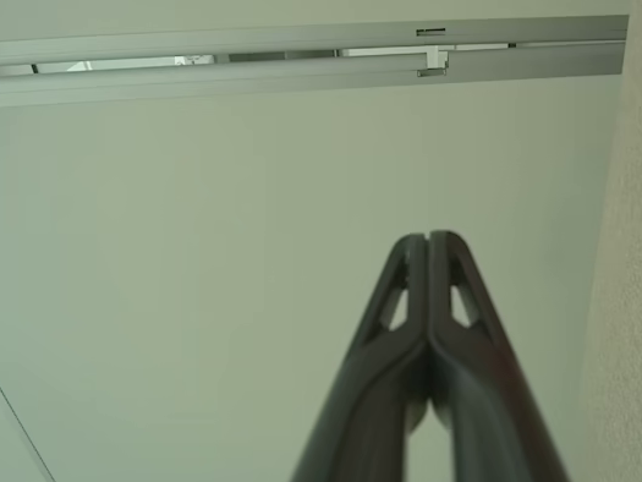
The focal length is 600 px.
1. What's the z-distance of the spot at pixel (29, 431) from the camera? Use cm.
Close to 74.1 centimetres.
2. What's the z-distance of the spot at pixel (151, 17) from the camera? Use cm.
Close to 48.1 centimetres.
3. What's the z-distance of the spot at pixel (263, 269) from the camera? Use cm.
Close to 59.3 centimetres.
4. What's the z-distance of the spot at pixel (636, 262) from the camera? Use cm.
Close to 29.6 centimetres.
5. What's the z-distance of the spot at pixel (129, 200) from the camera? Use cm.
Close to 56.7 centimetres.
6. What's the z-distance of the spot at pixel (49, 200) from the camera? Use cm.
Close to 58.0 centimetres.
